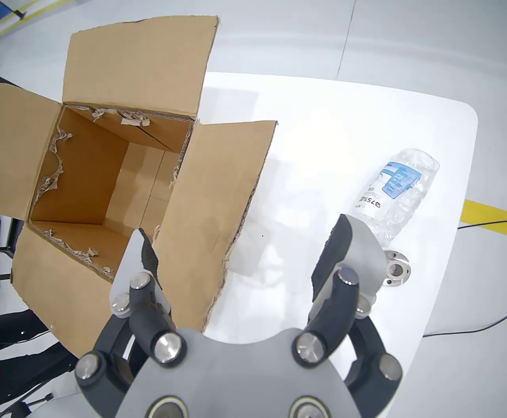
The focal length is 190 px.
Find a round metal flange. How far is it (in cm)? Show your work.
Pixel: (398, 270)
Edges: (396, 285), (398, 251)
Span in the image = sqrt((398 - 396)^2 + (285 - 251)^2) = 34 px
Real span ≈ 5.4 cm
Depth = focal length * real span / span in the image = 190 * 5.4 / 34 = 30.2 cm
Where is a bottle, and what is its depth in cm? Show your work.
Pixel: (391, 198)
Edges: (375, 176), (415, 208)
Span in the image = sqrt((415 - 375)^2 + (208 - 176)^2) = 51 px
Real span ≈ 7.5 cm
Depth = focal length * real span / span in the image = 190 * 7.5 / 51 = 27.9 cm
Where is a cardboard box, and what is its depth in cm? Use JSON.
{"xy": [119, 158], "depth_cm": 45.2}
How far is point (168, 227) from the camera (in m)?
0.229
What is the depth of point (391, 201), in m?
0.266
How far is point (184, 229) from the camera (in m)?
0.216
